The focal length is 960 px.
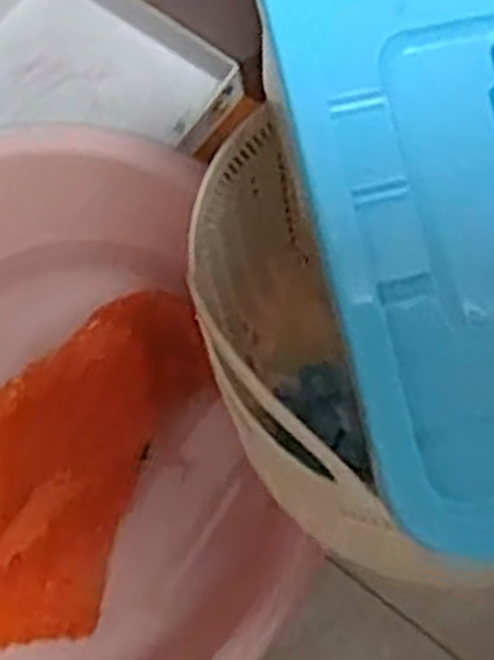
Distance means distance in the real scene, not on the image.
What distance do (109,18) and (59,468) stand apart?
35.8 cm

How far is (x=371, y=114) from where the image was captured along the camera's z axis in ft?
0.968

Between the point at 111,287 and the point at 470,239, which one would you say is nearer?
the point at 470,239

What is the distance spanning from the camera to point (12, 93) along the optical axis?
74.9 cm

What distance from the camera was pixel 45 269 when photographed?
0.648m

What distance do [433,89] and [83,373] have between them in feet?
1.296

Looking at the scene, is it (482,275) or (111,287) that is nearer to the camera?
(482,275)

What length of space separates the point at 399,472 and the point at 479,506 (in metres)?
0.025

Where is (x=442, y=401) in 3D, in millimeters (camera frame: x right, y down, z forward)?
(58, 21, 286)

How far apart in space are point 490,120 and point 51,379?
0.409 m

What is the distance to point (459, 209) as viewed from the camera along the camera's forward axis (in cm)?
29.5

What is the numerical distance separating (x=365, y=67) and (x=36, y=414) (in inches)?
15.93

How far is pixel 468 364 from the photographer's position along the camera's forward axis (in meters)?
0.288

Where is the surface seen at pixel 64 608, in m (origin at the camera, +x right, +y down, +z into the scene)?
(-0.105, 0.160, 0.607)

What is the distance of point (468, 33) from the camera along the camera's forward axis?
298 millimetres

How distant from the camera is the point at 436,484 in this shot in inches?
11.08

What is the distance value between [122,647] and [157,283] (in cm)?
23.1

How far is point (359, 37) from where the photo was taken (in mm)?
295

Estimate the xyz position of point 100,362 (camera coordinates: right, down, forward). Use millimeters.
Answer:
(-94, 19, 645)

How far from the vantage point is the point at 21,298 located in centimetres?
65.9
